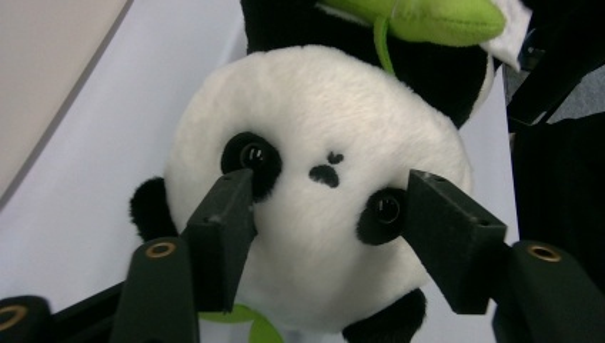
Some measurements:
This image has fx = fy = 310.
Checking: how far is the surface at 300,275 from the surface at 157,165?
14.3 cm
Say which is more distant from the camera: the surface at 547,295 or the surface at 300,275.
The surface at 300,275
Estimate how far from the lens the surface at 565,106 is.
116.2 cm
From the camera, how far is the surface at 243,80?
11.6 cm
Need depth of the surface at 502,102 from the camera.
25.5 cm
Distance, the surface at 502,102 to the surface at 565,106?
124.3 cm
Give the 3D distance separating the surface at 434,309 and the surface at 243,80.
17.4 cm
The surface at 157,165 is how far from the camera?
20.5 cm
